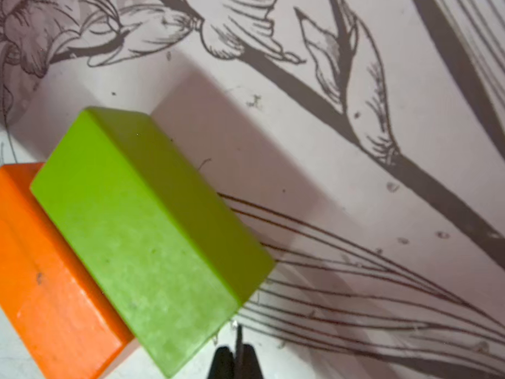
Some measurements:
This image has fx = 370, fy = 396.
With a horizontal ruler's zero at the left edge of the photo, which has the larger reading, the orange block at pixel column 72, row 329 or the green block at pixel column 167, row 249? The green block.
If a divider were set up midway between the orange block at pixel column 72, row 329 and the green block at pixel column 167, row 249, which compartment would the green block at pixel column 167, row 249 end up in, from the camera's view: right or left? Right.
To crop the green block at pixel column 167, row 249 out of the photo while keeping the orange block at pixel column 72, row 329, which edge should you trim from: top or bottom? Top.
